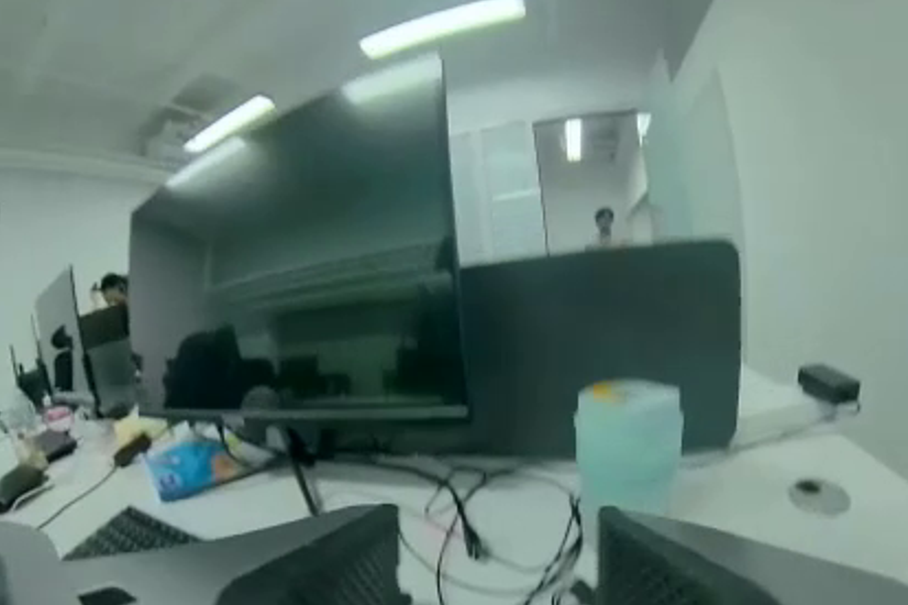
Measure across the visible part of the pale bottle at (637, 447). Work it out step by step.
Physical size ≈ 8.6 cm
Endpoints: (574, 447), (680, 447)
Size in pixels = 680 − 574 = 106 px
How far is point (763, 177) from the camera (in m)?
1.481
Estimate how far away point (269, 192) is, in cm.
36.4
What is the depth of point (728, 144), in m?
1.736
